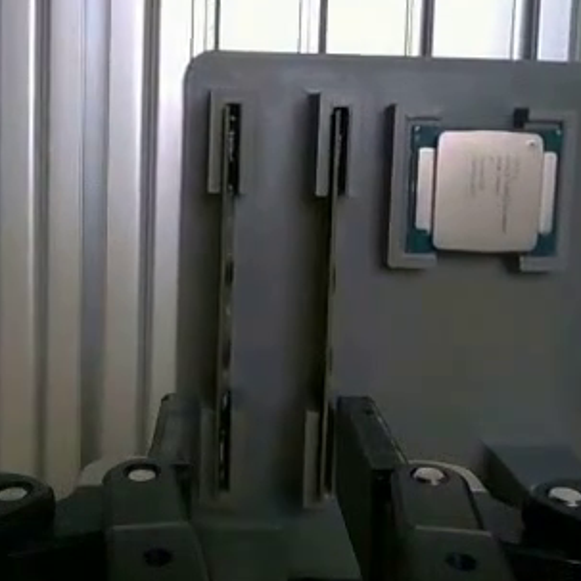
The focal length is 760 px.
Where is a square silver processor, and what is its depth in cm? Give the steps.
Location: (486, 171)
Edge pixels: (488, 131), (488, 252)
Span in the image = 252 - 131 = 121 px
Real span ~ 4.2 cm
Distance = focal length * real span / span in the image = 760 * 4.2 / 121 = 26.4 cm
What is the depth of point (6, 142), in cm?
27.9
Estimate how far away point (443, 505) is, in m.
0.10
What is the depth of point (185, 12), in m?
0.28
